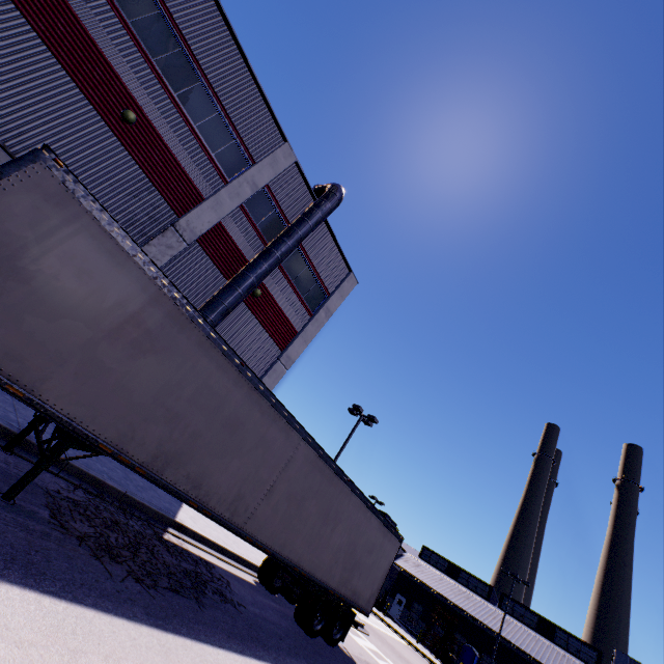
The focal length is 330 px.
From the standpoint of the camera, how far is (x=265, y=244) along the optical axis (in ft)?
53.8

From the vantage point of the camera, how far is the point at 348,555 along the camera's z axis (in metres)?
10.7

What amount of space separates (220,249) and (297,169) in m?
6.29

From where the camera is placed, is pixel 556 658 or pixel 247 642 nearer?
pixel 247 642

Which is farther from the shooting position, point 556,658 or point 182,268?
point 556,658

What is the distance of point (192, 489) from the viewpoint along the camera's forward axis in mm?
6852

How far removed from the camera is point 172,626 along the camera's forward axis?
5.09 meters

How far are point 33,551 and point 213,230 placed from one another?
12.5m

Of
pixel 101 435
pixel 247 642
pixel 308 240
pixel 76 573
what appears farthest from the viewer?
pixel 308 240

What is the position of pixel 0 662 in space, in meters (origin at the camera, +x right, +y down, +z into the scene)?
(-2.74, 2.73, 2.74)

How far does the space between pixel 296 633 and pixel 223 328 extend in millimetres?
11199

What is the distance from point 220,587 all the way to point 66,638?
5.67m

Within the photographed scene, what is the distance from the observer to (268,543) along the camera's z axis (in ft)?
27.4

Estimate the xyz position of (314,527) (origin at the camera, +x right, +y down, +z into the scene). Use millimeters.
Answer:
(-489, 5591, 9492)

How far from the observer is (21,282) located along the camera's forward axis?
15.8 ft

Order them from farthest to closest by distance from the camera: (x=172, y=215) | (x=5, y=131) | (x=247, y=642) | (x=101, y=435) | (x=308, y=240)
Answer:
(x=308, y=240), (x=172, y=215), (x=5, y=131), (x=247, y=642), (x=101, y=435)

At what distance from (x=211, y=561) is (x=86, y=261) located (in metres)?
8.93

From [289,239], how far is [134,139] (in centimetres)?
668

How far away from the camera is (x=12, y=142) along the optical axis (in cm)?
980

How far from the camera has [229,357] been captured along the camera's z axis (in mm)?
7191

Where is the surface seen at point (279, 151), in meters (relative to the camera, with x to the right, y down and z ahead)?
(-2.55, -8.78, 16.19)

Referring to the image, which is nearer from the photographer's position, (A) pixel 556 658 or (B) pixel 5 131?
(B) pixel 5 131

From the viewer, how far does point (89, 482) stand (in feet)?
26.5
